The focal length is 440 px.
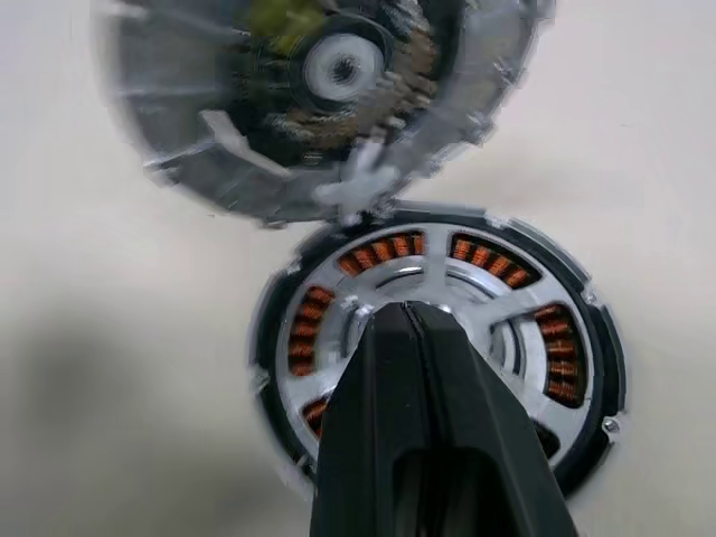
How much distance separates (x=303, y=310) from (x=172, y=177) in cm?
5.0

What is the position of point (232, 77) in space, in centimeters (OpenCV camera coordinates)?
(-2.3, -3.8, 8.6)

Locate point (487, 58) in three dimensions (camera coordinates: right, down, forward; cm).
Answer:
(3.2, -4.9, 10.2)

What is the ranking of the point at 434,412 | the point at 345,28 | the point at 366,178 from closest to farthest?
1. the point at 434,412
2. the point at 345,28
3. the point at 366,178

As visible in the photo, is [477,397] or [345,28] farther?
[345,28]

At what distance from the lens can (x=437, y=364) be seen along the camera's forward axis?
6.8 centimetres

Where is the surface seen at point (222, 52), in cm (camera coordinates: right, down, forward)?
(-2.4, -4.0, 8.0)

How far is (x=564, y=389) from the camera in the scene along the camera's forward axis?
0.110 meters

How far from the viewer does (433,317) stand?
8.7cm

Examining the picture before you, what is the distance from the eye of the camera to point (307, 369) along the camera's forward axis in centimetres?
11.8

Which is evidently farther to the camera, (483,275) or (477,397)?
(483,275)

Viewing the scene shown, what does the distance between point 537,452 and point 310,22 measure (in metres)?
0.084

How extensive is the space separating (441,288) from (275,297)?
4.6cm

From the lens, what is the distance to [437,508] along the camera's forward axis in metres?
0.062

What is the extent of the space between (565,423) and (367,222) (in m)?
0.074

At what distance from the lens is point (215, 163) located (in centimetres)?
9.7

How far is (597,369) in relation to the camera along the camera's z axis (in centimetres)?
11.0

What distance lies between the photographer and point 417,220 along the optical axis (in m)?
0.131

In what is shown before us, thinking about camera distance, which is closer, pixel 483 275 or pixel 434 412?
pixel 434 412

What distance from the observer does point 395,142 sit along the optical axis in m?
0.117

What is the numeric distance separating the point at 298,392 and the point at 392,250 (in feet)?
0.158

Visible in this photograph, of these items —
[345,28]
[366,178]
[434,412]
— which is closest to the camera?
[434,412]

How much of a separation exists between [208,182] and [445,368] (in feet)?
0.218
